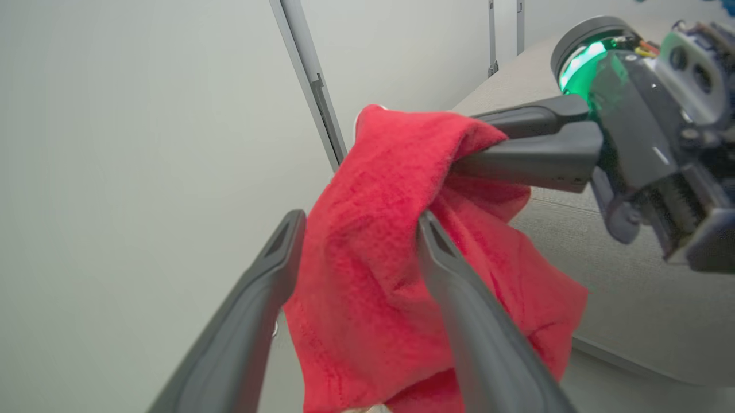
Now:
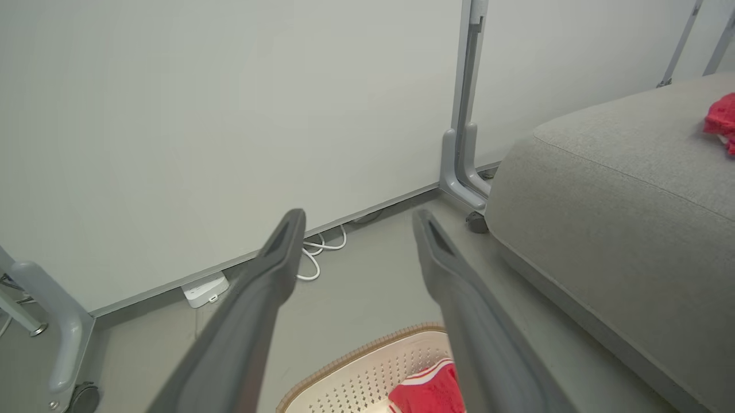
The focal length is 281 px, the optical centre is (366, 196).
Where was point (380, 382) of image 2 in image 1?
out of view
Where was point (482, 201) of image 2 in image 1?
hidden
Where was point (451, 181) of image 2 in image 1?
hidden
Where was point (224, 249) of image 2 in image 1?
[133, 394]
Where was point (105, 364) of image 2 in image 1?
out of view
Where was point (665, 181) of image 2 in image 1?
hidden
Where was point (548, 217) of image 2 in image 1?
hidden
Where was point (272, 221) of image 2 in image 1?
[179, 339]
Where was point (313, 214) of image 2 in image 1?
hidden
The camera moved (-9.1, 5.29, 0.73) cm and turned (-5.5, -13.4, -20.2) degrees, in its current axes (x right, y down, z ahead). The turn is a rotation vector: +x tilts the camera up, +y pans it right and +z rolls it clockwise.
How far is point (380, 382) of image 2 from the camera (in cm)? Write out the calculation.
Match in image 1: out of view, so can't triangulate
Depth by eye ≈ 43.2 cm
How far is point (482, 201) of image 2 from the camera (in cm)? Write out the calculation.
Match in image 1: hidden, so can't triangulate
Depth by eye ≈ 76.9 cm
